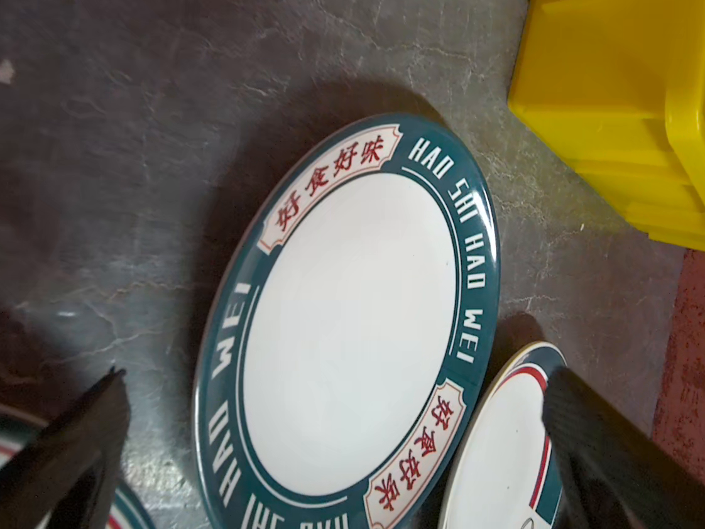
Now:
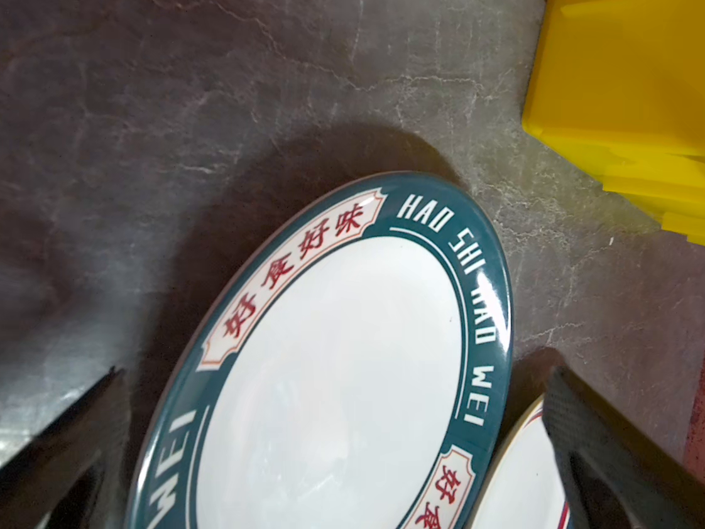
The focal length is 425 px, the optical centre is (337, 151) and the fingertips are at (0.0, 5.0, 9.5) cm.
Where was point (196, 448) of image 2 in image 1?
[248, 318]
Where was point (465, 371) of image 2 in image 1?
[458, 313]
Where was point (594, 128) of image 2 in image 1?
[567, 103]
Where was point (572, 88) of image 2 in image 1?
[550, 72]
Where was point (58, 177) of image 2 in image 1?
[158, 76]
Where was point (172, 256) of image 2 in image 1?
[233, 159]
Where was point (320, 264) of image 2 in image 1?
[347, 186]
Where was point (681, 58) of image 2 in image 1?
[639, 43]
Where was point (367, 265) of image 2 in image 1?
[382, 197]
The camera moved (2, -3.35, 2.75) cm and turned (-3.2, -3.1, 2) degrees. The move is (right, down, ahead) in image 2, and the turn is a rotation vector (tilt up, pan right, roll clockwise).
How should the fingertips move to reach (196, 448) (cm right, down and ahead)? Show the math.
Same point in image 1: (248, 318)
Lens distortion: small
With the camera's turn undone = (248, 318) rotated by (3.2, 3.1, -2) degrees = (279, 292)
Disparity in y = 292 - 448 = -156 px
Pixels from centre = 292 - 151 = 141 px
Depth = (focal length * move down - pixels from centre * move ahead) / disparity = (425 * (-3.35) - 141 * 2.75) / (-156) = (-1423.75 - 387.75) / (-156) = -1811.5 / (-156) = 11.6 cm
Right of the camera: about -3.8 cm
Down from the camera: about 7.6 cm
From the fingertips = (right, down, depth) - fingertips = (-3.8, 7.6, 11.6) - (0.0, 5.0, 9.5) = (-3.8, 2.6, 2.1) cm
Between the fingers? no
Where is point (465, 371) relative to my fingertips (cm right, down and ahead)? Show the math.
Same point in image 1: (458, 313)
Lens distortion: small
With the camera's turn undone = (458, 313) rotated by (3.2, 3.1, -2) degrees = (486, 284)
Disparity in y = 284 - 371 = -87 px
Pixels from centre = 284 - 151 = 133 px
Depth = (focal length * move down - pixels from centre * move ahead) / disparity = (425 * (-3.35) - 133 * 2.75) / (-87) = (-1423.75 - 365.75) / (-87) = -1789.5 / (-87) = 20.6 cm
Right of the camera: about 6.3 cm
Down from the camera: about 10.0 cm
From the fingertips = (right, down, depth) - fingertips = (6.3, 10.0, 20.6) - (0.0, 5.0, 9.5) = (6.3, 5.0, 11.1) cm
Between the fingers? no
